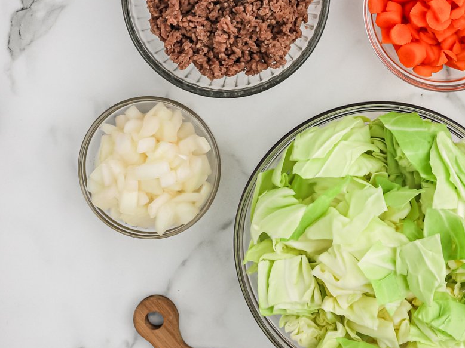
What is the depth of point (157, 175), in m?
1.031
